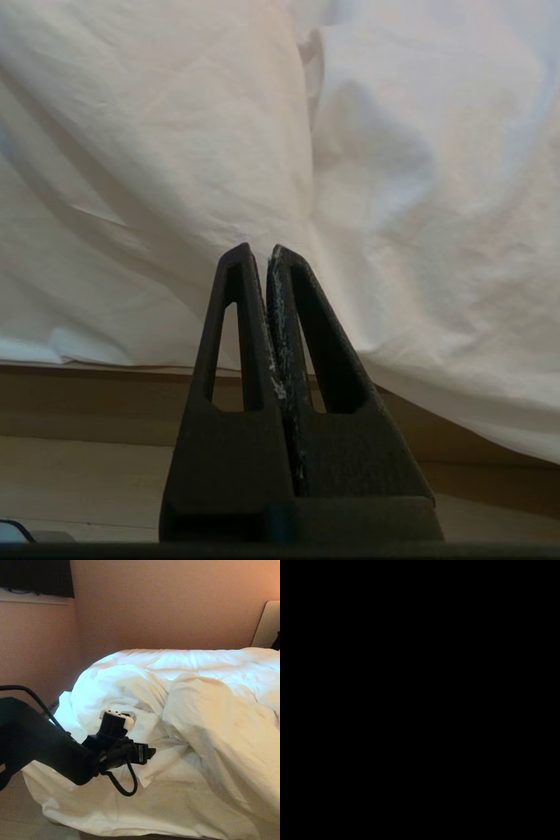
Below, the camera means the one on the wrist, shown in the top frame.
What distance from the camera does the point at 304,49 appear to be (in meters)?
0.383

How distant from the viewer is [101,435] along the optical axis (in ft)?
2.482

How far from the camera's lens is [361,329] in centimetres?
34.4

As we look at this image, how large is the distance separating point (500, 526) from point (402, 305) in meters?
0.552

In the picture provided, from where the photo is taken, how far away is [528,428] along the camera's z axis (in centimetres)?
42.5

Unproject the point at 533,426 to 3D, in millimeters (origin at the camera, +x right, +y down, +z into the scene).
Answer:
(202, 118, 421)

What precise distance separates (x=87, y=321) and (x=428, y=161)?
1.124 ft

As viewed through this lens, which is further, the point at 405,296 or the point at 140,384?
the point at 140,384

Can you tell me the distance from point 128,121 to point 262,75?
0.098 metres

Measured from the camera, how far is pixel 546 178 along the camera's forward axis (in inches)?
14.32

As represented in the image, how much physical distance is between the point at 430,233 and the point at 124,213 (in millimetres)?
227

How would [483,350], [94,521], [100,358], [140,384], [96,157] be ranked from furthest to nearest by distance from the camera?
1. [94,521]
2. [140,384]
3. [100,358]
4. [483,350]
5. [96,157]

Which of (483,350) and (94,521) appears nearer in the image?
(483,350)

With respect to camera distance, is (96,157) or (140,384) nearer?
(96,157)

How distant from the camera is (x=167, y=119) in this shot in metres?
0.315

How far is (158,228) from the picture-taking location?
1.251 ft

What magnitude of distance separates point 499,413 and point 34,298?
434mm

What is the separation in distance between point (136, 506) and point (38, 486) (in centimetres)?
16.1

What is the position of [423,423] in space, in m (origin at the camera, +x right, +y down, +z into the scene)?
(0.179, 0.182, 0.653)

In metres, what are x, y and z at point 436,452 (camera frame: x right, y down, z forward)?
(0.224, 0.250, 0.745)

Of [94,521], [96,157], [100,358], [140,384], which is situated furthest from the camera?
[94,521]

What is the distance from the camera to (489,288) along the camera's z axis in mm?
360

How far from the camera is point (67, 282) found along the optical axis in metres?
0.463
